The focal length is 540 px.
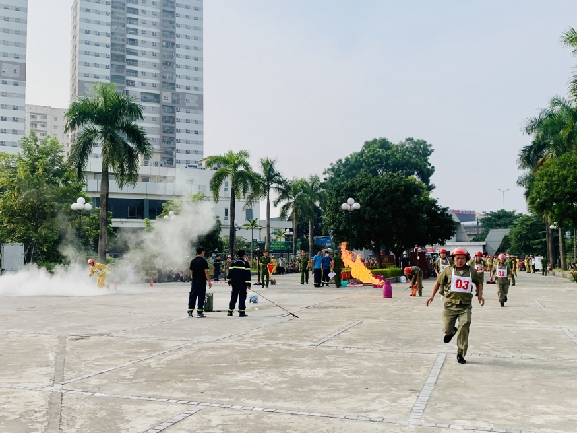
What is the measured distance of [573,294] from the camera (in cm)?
2088

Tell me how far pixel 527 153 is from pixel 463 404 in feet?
150

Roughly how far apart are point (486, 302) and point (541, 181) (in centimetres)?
1684

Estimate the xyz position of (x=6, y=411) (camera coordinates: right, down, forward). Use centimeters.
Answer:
(-267, 185, 508)

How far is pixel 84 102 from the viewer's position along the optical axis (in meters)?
27.4

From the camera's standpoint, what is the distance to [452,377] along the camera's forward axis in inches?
258

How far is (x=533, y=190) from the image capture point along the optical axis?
1268 inches

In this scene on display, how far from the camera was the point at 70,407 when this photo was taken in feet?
17.2

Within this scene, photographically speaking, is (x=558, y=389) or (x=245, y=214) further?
(x=245, y=214)

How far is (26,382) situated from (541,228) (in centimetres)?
7041

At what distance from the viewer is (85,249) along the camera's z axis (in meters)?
33.7

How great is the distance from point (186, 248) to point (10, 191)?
11928mm

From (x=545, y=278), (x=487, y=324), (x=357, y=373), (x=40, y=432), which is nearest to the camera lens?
(x=40, y=432)

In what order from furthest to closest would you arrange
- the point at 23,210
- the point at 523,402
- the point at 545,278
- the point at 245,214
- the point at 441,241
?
the point at 245,214 → the point at 441,241 → the point at 545,278 → the point at 23,210 → the point at 523,402

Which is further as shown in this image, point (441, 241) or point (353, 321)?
point (441, 241)

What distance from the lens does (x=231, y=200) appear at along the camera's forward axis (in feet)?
119

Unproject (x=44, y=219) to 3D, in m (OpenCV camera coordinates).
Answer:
(-13.59, 0.17, 29.86)

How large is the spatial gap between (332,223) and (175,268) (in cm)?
1540

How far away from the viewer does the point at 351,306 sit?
15762mm

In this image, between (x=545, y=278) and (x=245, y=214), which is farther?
(x=245, y=214)

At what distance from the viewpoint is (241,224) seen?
76372mm

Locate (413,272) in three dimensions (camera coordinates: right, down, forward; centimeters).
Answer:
(477, 215, 2057)

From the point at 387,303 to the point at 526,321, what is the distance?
5459 mm
